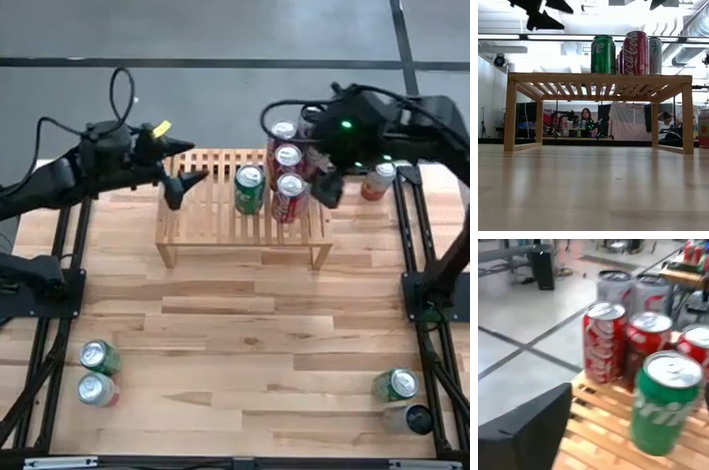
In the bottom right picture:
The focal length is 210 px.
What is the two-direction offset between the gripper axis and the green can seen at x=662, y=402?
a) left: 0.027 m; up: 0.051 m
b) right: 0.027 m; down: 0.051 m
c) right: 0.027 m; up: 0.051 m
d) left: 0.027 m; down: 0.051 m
b
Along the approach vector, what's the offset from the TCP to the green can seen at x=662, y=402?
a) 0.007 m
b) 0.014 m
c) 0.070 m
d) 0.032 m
c
